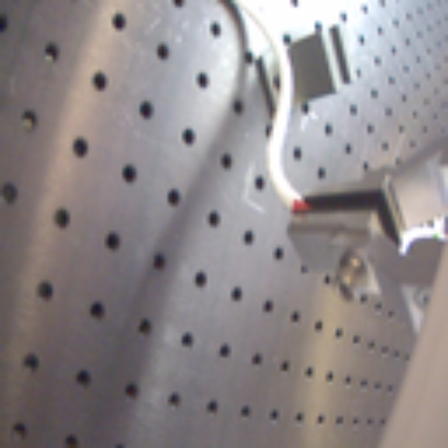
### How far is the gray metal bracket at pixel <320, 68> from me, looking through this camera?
Roughly 7.8 inches.

